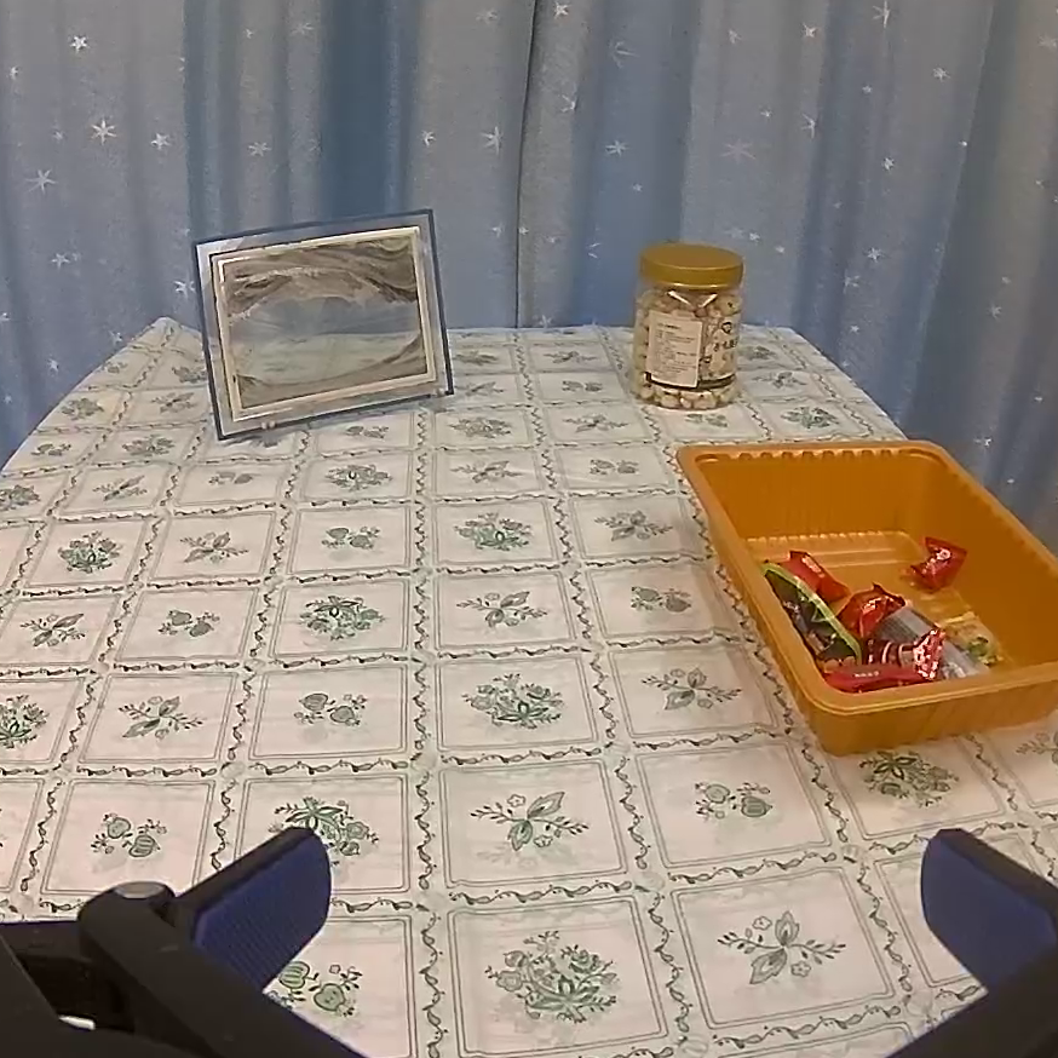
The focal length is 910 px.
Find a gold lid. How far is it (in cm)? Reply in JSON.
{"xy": [673, 263], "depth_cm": 77.5}
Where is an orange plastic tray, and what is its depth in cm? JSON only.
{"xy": [855, 504], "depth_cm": 65.7}
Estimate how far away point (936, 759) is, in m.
0.48
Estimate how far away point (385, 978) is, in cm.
35.2
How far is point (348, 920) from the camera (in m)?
0.37
